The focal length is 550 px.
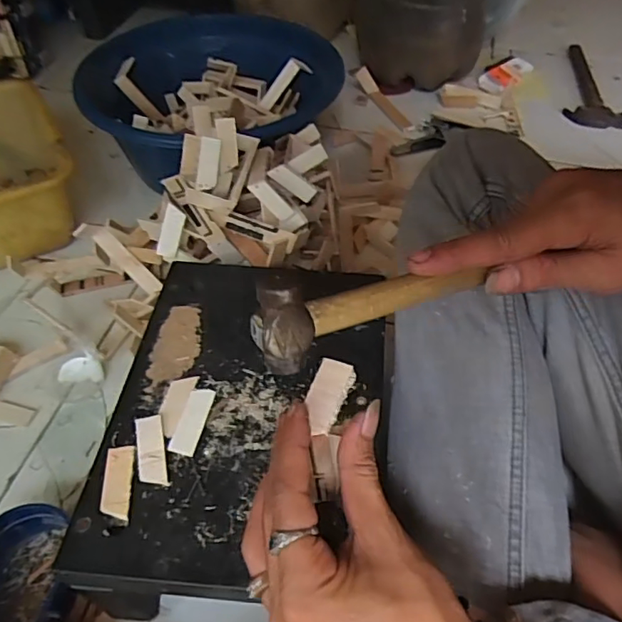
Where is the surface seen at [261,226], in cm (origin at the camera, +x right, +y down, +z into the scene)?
(-4.9, -8.4, 54.9)

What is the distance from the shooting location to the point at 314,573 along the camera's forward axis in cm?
23.9

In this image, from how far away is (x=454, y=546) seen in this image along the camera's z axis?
0.367 metres

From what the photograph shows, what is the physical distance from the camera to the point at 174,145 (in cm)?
63.7

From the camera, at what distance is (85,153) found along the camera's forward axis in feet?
2.927

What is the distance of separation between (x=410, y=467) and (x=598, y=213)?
0.741 feet

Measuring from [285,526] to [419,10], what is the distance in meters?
0.848

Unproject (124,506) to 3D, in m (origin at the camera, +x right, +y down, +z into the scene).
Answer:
(-0.123, 0.129, 0.365)

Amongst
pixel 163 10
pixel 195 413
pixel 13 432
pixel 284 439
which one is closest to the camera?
pixel 284 439

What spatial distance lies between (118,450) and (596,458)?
360mm

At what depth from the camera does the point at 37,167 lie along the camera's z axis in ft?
2.620

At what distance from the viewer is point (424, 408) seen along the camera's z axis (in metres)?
0.418

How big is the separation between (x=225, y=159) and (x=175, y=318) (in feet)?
0.561

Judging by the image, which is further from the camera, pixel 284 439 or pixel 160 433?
pixel 160 433

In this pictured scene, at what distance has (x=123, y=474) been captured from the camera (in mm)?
379

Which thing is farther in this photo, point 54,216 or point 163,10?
point 163,10

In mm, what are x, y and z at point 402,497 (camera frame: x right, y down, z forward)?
(69, 140, 404)

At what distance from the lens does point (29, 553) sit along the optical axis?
472 mm

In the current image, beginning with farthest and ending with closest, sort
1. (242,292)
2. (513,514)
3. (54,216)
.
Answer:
1. (54,216)
2. (242,292)
3. (513,514)

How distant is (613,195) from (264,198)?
1.119 ft

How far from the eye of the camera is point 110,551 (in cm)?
34.8

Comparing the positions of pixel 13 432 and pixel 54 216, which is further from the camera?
pixel 54 216

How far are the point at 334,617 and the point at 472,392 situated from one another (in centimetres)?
21.5
